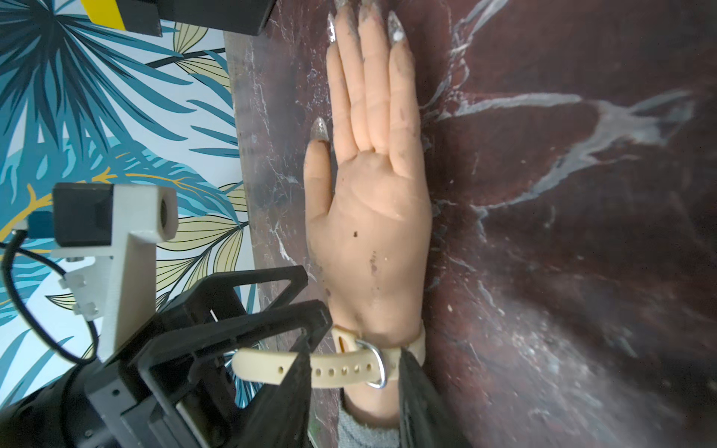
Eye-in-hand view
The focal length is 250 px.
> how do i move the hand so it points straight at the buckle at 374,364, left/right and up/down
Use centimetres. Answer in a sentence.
To aim the arm at the buckle at 374,364, jog it 0.9cm to the right and 2.0cm down.
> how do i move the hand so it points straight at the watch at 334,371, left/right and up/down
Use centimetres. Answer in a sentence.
To aim the arm at the watch at 334,371, jog it 0.9cm to the left and 1.9cm down.
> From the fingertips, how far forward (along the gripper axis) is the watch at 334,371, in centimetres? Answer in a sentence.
The forward distance from the fingertips along the gripper's axis to the watch at 334,371 is 1.0cm.
